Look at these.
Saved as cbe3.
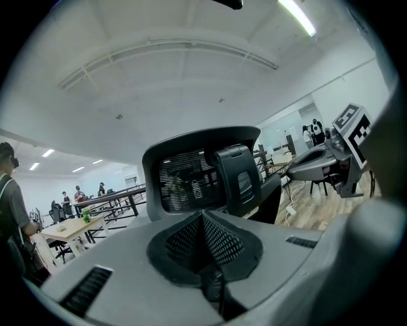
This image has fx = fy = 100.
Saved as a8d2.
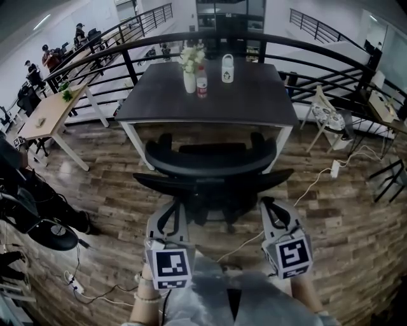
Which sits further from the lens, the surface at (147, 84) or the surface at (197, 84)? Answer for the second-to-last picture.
The surface at (197, 84)
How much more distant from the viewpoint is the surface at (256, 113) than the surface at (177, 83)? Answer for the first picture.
1.02m
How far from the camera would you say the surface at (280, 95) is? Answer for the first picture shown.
2.12m
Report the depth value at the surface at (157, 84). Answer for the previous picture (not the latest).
1.91m
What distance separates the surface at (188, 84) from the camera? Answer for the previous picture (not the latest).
2.27m
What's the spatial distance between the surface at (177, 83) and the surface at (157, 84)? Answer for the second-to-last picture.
0.54m
